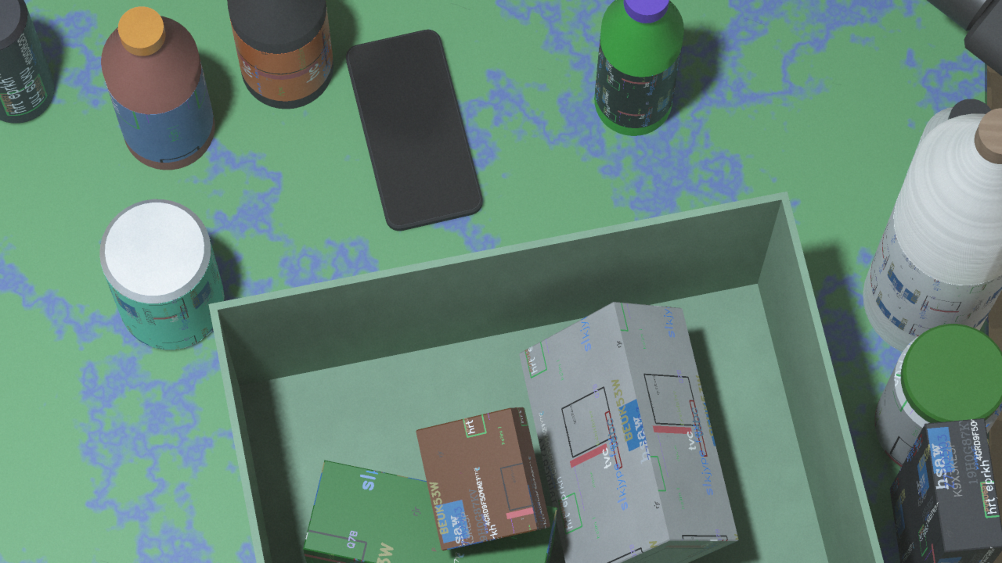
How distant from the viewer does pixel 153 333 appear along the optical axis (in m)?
1.904

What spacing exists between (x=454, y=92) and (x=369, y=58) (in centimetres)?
6.7

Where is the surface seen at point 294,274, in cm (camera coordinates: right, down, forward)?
(-14.5, -0.5, 196.0)

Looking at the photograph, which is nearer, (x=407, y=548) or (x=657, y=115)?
(x=407, y=548)

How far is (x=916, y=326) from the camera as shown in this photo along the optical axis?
1888 mm

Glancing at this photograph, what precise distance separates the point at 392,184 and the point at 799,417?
1.095 feet

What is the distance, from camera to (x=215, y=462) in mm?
1915

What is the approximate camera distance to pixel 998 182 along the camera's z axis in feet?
5.538

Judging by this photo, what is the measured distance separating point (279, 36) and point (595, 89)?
24.0 centimetres

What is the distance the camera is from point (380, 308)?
1.836 meters

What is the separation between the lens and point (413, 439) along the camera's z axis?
191.8 centimetres

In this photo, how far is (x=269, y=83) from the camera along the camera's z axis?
1.959 metres

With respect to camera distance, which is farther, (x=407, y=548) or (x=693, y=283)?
(x=693, y=283)

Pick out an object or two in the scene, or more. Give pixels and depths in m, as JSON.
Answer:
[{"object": "bottle", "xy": [158, 90], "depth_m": 1.864}, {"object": "jar", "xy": [939, 385], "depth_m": 1.806}]

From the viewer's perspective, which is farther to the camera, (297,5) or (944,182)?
(297,5)

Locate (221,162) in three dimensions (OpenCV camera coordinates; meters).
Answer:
(-0.200, -0.085, 1.987)

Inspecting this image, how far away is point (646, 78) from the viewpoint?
1897 mm

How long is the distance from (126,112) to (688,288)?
406 millimetres
